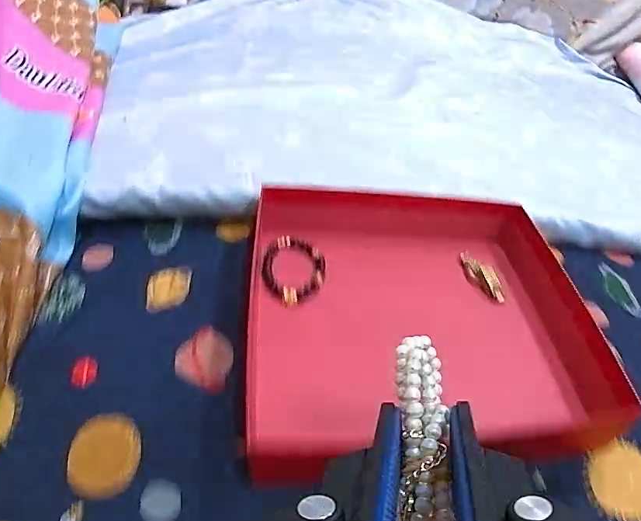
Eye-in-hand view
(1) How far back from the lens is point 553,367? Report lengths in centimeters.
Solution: 32 centimeters
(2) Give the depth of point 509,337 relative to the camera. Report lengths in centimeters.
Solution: 35 centimeters
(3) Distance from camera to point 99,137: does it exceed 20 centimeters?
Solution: yes
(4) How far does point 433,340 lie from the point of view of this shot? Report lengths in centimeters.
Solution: 34 centimeters
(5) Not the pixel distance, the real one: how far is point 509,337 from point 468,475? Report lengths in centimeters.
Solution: 29 centimeters
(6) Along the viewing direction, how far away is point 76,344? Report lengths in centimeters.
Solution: 31 centimeters
